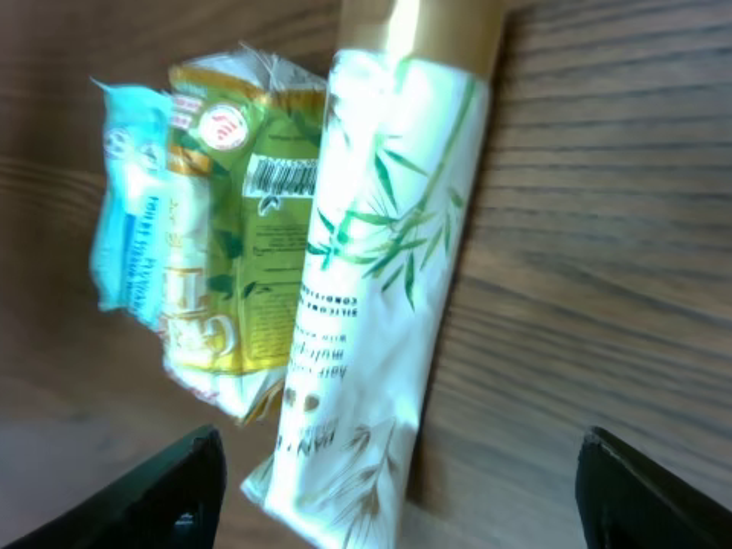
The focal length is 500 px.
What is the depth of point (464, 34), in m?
0.133
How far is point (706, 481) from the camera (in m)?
0.149
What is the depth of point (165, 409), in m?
0.282
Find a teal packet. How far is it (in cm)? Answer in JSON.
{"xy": [130, 252], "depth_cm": 22.8}
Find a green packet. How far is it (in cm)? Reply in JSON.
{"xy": [247, 99], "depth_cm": 15.5}
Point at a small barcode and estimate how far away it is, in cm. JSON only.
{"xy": [278, 177], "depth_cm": 17.6}
